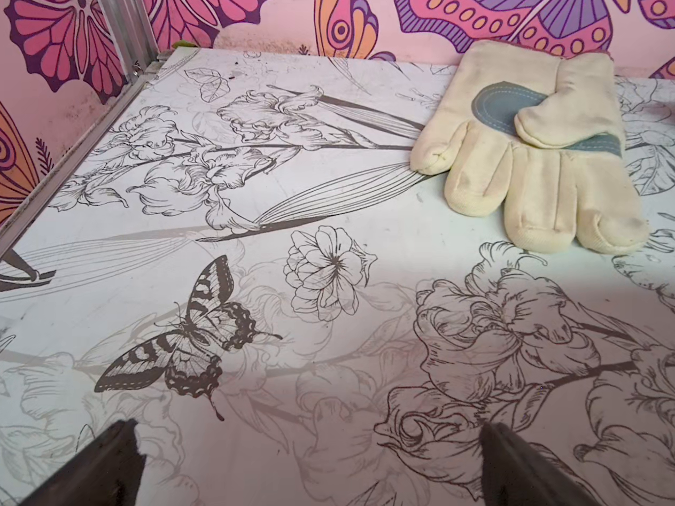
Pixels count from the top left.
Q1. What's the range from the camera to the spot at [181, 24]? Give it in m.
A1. 0.363

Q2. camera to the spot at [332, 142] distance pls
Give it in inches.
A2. 11.1

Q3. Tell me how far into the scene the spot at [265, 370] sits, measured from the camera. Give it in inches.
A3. 7.0

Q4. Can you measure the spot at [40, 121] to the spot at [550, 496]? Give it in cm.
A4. 41.7

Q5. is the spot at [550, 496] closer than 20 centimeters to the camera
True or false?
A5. true

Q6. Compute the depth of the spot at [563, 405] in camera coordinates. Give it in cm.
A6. 17.6

